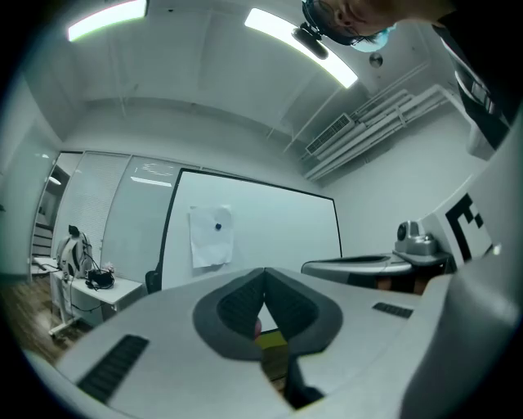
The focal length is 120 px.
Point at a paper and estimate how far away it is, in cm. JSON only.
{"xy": [210, 236], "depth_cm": 56.1}
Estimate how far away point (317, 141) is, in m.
1.830
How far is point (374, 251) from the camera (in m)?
1.605
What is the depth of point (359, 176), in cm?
193.7
